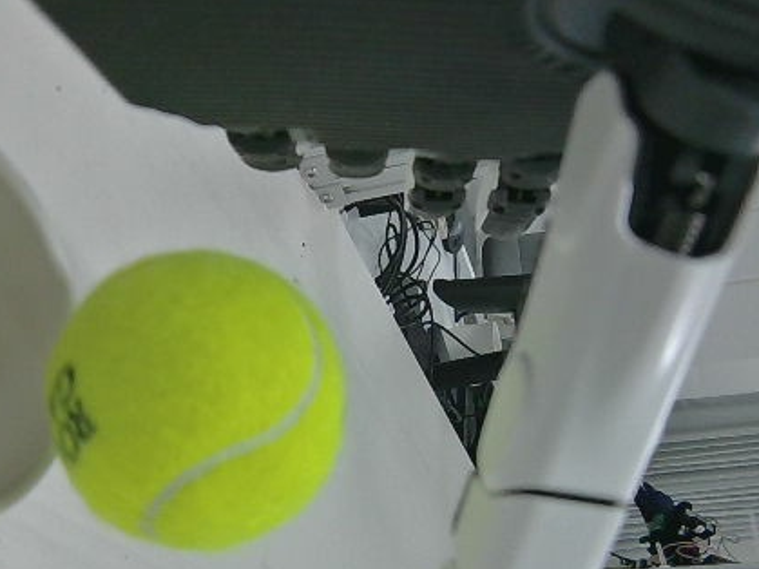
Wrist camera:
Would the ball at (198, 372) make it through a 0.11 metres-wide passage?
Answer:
yes
